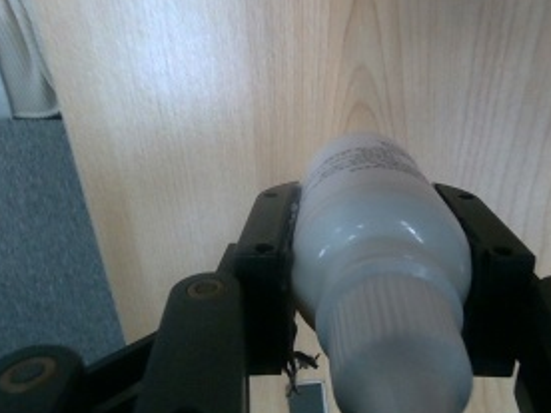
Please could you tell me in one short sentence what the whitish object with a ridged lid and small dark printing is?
It is a plastic bottle.

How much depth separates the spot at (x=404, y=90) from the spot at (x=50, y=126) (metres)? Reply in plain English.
Along the optical axis, the spot at (x=50, y=126) is offset behind the spot at (x=404, y=90) by 0.646 m.

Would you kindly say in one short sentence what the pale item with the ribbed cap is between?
It is between the two black jaws of the gripper.

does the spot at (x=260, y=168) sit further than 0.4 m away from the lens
No

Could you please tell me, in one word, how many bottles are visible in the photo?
One

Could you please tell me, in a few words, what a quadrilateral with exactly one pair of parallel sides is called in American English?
A trapezoid

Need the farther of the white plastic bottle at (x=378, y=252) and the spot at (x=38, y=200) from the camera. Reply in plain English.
Of the pair the white plastic bottle at (x=378, y=252) and the spot at (x=38, y=200), the one farther out is the spot at (x=38, y=200).

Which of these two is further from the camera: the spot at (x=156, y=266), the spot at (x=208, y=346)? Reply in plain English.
Of the spot at (x=156, y=266) and the spot at (x=208, y=346), the camera is farther from the spot at (x=156, y=266).

